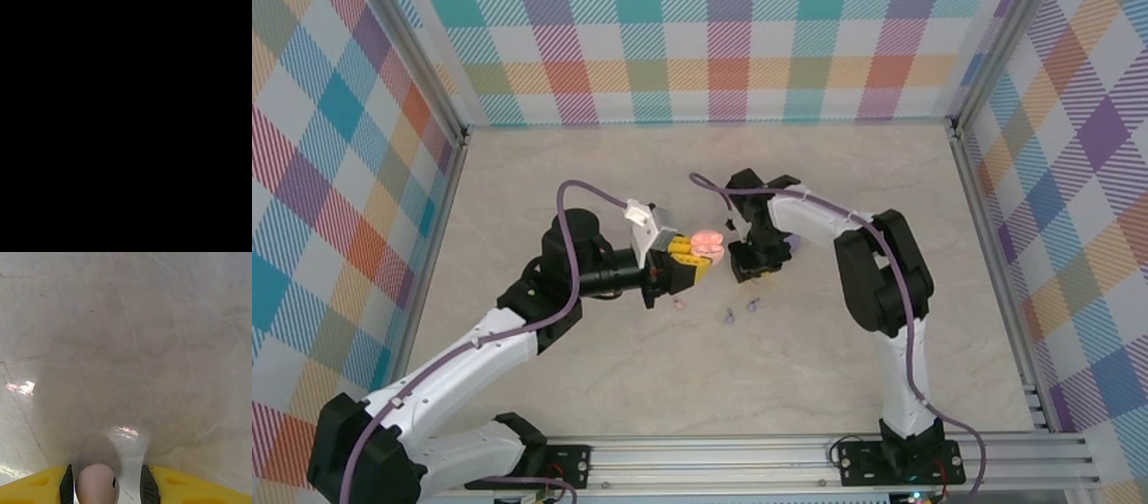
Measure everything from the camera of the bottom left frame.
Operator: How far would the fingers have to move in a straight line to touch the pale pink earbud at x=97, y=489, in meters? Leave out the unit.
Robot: 0.008
